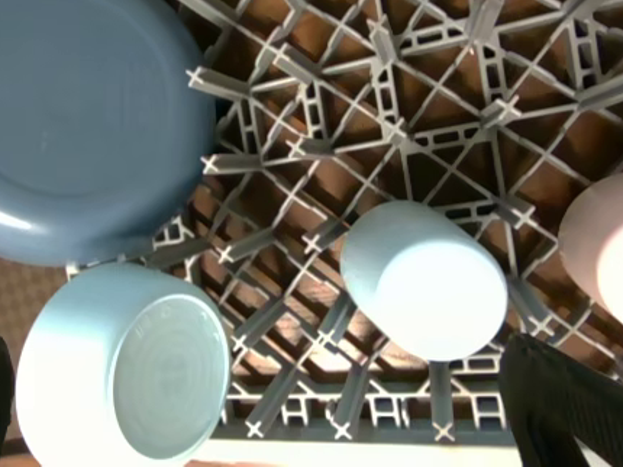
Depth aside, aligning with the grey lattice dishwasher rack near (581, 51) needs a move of 19.0 centimetres to the right and 3.8 centimetres up.
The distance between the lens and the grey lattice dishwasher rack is 27.8 centimetres.
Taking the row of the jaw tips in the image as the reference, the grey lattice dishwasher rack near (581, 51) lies above it.
